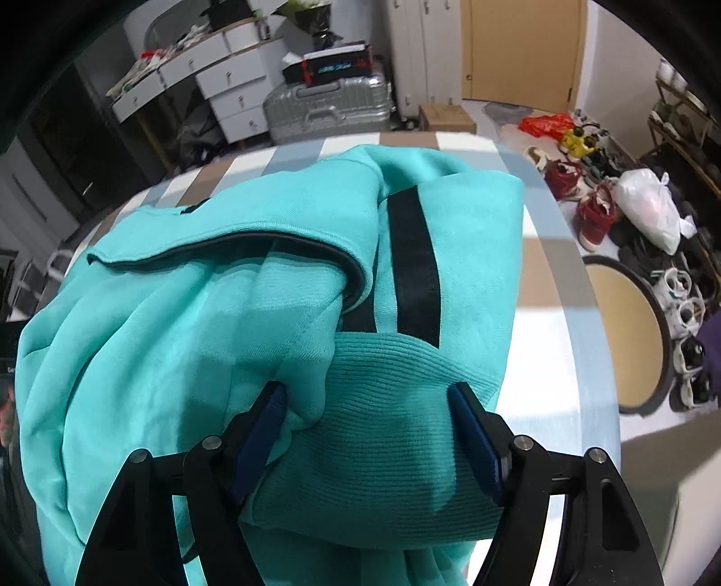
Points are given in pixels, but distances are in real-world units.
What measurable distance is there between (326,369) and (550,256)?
0.166 meters

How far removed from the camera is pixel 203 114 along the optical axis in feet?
3.164

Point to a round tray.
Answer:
[632,333]

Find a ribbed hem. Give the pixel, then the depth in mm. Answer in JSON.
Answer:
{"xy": [378, 405], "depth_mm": 96}

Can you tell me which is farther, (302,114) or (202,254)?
(302,114)

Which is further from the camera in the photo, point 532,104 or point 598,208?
point 532,104

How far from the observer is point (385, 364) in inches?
3.86

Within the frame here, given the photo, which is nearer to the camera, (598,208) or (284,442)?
(284,442)

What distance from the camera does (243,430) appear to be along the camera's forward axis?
0.237 ft

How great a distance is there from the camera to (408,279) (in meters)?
0.121

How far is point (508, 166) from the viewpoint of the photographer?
0.719 ft

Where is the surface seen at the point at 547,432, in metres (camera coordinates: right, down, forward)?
(0.091, 0.061, 0.111)

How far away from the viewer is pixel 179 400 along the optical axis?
0.360 ft

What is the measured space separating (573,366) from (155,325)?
0.228 metres

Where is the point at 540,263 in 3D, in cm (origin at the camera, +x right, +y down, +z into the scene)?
(11.5, -3.3, 16.0)

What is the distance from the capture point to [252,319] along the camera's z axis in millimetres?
108

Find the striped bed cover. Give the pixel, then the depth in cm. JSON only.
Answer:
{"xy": [545, 315], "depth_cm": 14.2}

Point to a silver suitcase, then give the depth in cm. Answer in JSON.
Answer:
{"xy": [330, 108], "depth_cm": 76.5}

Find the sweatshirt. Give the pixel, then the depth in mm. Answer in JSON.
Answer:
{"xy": [189, 324], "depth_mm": 127}

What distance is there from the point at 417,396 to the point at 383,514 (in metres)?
0.045

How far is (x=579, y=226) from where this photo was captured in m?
0.657

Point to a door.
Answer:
(522,49)
